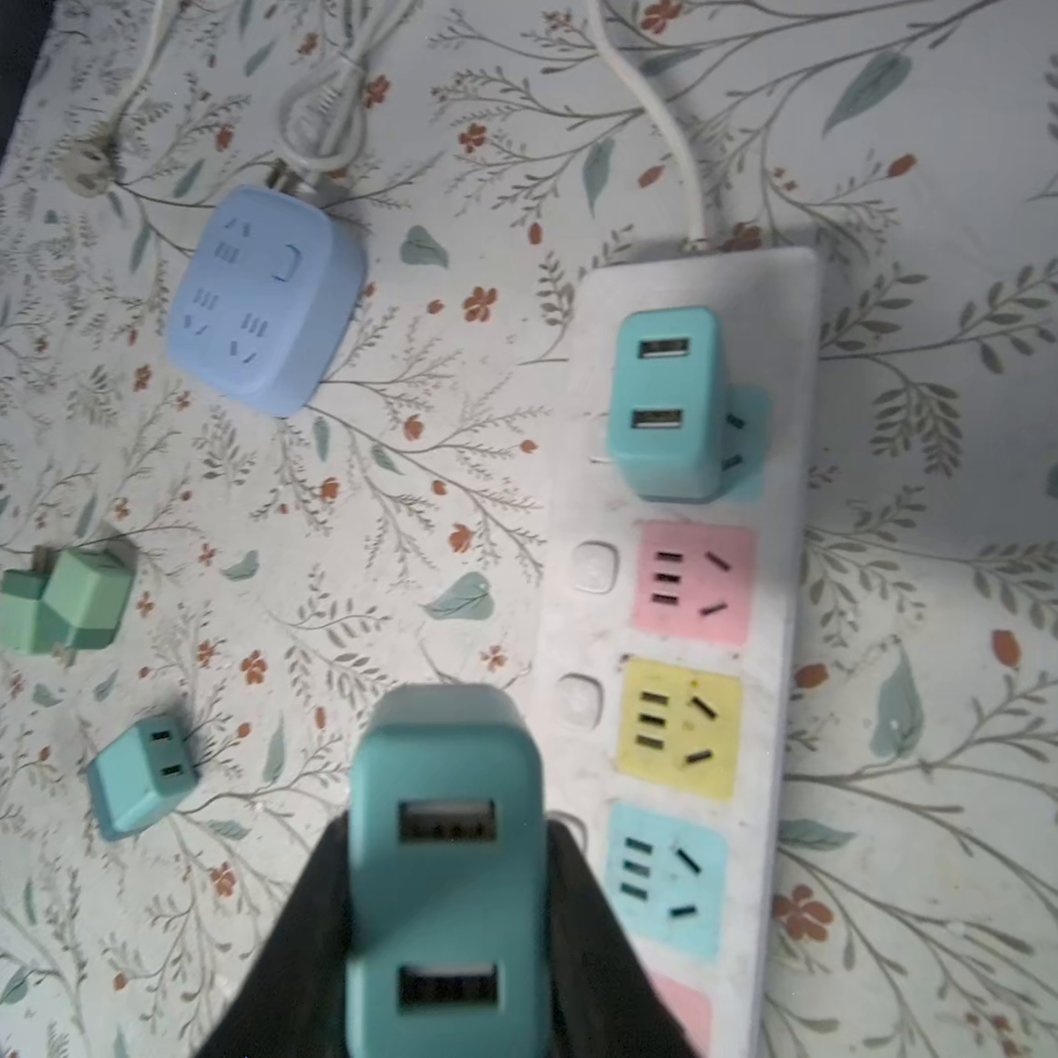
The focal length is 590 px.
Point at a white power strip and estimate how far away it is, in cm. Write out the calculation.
Pixel: (793, 384)
Endpoints: (538, 636), (792, 655)
Apparent size = √((792 - 538)² + (655 - 636)²) = 255 px
Real size ≈ 7.7 cm
Depth = focal length × real size / apparent size = 590 × 7.7 / 255 = 17.8 cm
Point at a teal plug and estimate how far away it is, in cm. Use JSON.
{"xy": [448, 880], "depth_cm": 7.4}
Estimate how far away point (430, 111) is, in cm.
30.1
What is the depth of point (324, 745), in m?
0.277
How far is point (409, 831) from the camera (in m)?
0.076
